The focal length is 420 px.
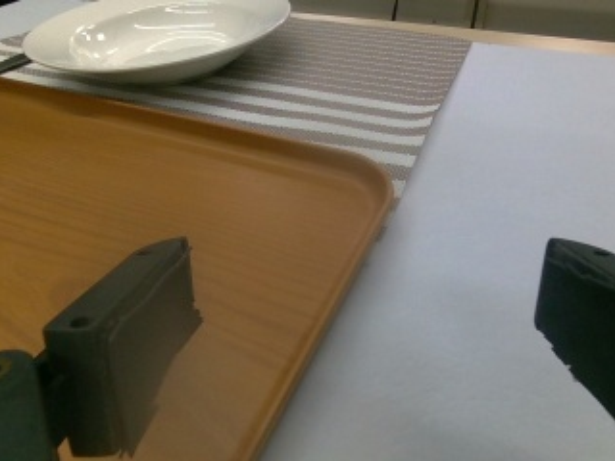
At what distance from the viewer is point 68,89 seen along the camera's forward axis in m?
0.34

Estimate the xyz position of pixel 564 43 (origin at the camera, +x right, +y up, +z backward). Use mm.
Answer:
(235, 171, -368)

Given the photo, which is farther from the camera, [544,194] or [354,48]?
[354,48]

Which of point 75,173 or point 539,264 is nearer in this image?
point 539,264

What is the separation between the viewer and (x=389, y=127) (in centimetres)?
26.0

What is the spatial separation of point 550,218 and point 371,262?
0.09 metres

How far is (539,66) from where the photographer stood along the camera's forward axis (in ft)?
1.05

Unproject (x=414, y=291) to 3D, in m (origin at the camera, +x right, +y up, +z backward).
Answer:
(0.045, -0.026, -0.174)

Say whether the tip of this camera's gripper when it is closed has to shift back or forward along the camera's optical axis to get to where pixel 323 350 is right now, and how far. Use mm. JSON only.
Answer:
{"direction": "forward", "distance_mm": 45}

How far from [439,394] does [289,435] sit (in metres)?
0.05

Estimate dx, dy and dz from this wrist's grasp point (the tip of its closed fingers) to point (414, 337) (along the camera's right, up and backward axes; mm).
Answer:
(27, -34, -46)

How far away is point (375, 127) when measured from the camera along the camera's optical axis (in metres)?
0.26

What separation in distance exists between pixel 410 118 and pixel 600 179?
0.375 feet

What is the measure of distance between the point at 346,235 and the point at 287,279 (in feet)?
0.12

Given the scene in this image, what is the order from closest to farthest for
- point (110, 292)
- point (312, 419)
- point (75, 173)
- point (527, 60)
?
point (110, 292) < point (312, 419) < point (75, 173) < point (527, 60)

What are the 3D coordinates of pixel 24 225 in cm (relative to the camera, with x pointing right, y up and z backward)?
(-13.8, 0.2, -20.9)

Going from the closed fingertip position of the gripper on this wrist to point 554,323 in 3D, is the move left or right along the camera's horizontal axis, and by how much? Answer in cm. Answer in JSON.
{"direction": "right", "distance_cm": 3.9}

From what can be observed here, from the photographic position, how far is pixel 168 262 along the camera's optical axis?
87mm

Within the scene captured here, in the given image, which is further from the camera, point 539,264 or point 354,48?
point 354,48

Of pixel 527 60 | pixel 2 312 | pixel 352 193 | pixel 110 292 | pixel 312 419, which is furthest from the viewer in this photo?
pixel 527 60

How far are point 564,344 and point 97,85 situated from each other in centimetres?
35.7

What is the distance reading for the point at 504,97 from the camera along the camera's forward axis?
289 mm

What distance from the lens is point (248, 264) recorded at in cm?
18.3

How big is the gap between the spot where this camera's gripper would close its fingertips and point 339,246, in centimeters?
7.5

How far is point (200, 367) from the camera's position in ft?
0.49

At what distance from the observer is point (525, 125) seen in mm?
260

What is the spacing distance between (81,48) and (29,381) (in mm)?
371
